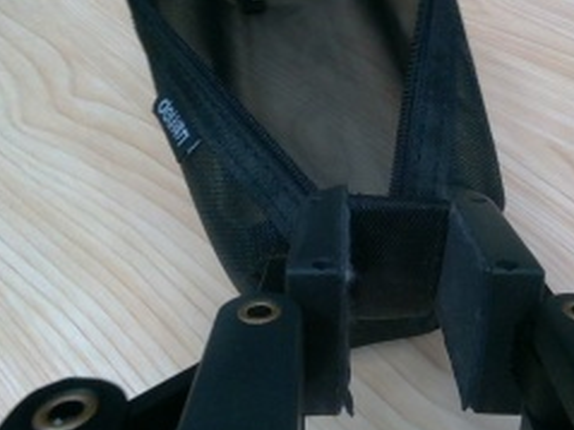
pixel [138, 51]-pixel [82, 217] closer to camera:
Pixel [82, 217]
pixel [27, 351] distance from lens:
185 millimetres
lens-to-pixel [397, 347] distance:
162 millimetres
